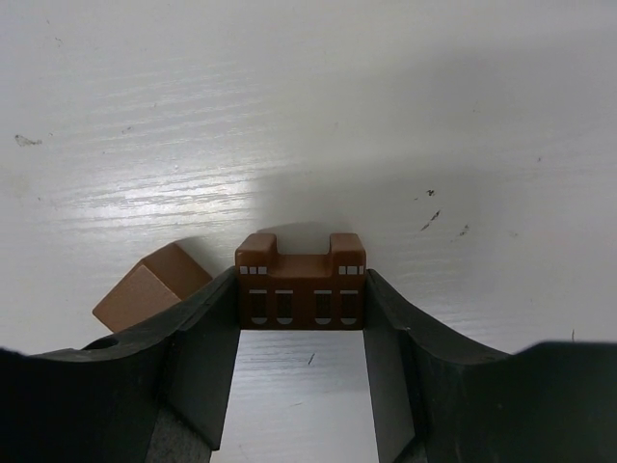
Is point (350, 26) more than 40 centimeters from where the picture was taken? (yes/no)
no

Compute the depth of point (492, 204) in camera coordinates. Round it. Tell me briefly.
Depth: 15 centimeters.

Where along the depth axis is point (184, 102), counting from the camera? Round it. Tell me briefly.
Somewhere near 15 centimeters.

Now find how far point (350, 26) is from point (477, 412). Round it. Tell me briefly.
14 centimeters or so.

